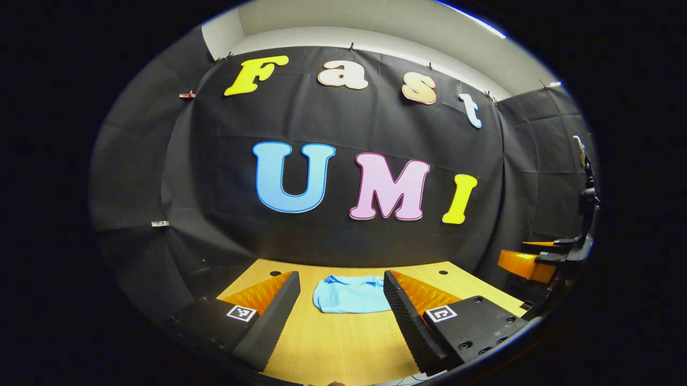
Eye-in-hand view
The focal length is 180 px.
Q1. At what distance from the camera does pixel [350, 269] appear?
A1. 0.759 m

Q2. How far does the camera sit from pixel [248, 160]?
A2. 0.604 m

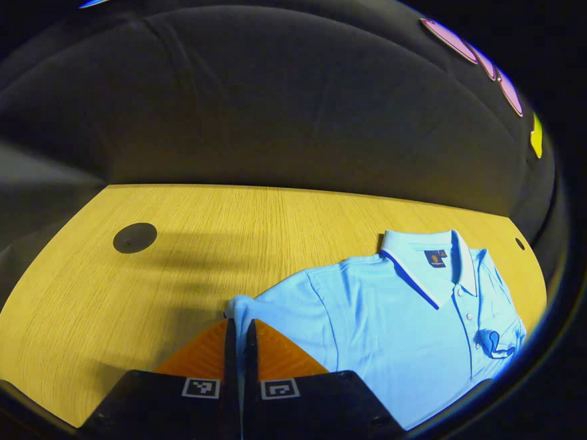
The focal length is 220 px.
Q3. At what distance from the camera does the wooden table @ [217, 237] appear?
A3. 0.216 m

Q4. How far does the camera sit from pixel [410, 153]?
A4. 0.259 m

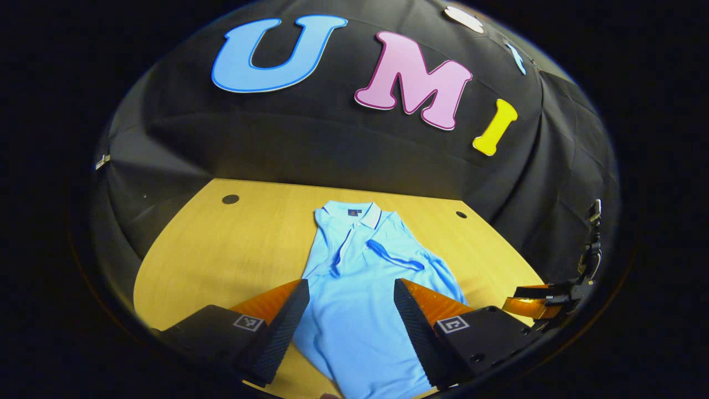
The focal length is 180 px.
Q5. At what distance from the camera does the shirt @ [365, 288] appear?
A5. 0.270 m

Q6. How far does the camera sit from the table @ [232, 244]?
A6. 0.283 m

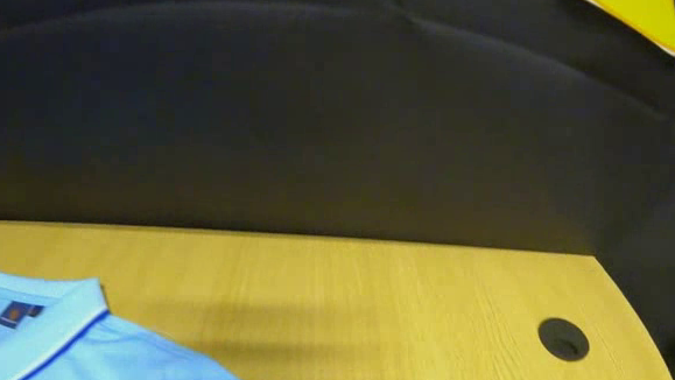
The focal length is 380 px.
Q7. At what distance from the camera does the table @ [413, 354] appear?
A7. 0.241 m

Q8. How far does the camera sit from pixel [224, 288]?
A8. 0.287 m

